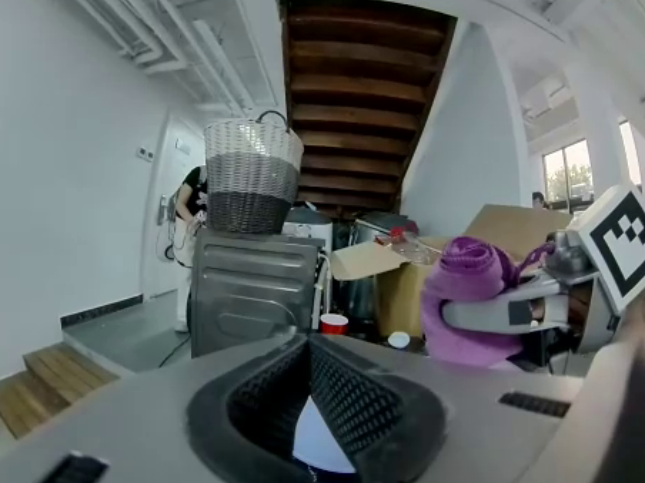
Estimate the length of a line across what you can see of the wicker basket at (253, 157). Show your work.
Actual span ≈ 41.7 cm
Edge pixels: (252, 120), (256, 233)
Apparent span = √((256 − 252)² + (233 − 120)²) = 113 px
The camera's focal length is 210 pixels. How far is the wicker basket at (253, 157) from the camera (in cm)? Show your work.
Distance = focal length × actual span ÷ apparent span = 210 × 41.7 ÷ 113 = 77.5 cm
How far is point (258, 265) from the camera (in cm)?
80.9
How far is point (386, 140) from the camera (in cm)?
202.0
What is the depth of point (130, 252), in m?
1.658
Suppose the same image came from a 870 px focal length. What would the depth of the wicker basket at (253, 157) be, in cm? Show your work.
Distance = focal length × actual span ÷ apparent span = 870 × 41.7 ÷ 113 = 321.1 cm
